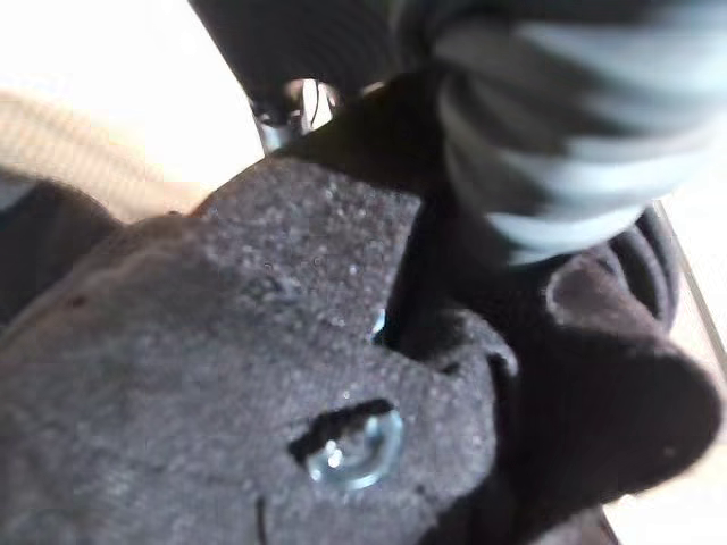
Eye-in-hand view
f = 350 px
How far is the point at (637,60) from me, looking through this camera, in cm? about 4.1 centimetres
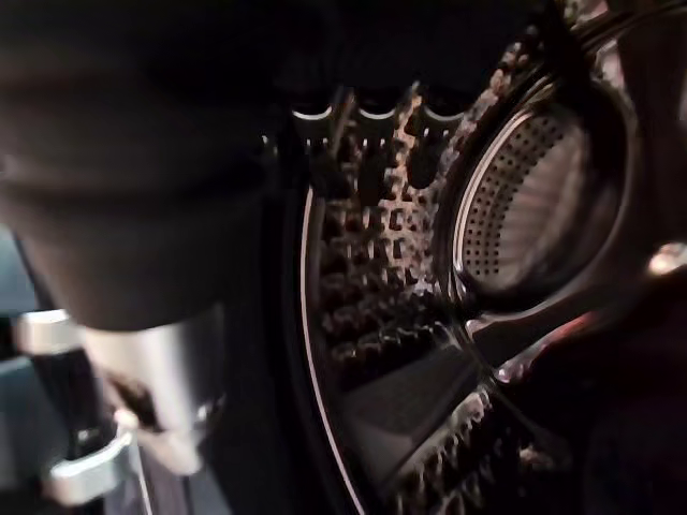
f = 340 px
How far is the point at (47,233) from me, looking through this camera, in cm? about 6.1 centimetres
